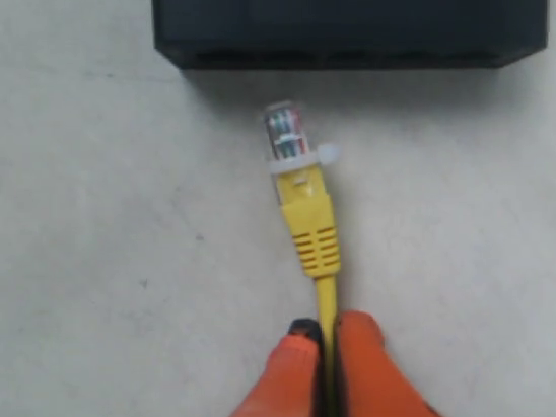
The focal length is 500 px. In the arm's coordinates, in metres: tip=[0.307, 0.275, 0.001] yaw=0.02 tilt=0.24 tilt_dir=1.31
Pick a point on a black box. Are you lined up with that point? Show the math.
Black box: at (351, 30)
Spot straight below the gripper: (325, 346)
Gap right in the image ≈ 0.000 m
Gap up in the image ≈ 0.074 m
Image right, in the arm's axes = (cos(yaw), sin(yaw)) = (cos(0.02), sin(0.02)) = (1.000, 0.020)
Image up, in the arm's axes = (-sin(yaw), cos(yaw)) = (-0.020, 1.000)
Move = gap right · image right + gap up · image up = 0.000 · (1.000, 0.020) + 0.074 · (-0.020, 1.000) = (-0.001, 0.074) m
Target = tip + move = (0.307, 0.275) + (-0.001, 0.074) = (0.306, 0.349) m
Length of the move = √((-0.001)² + 0.074²) = 0.074 m
Lined up (within 0.02 m)? 0.074 ≥ 0.02, so no
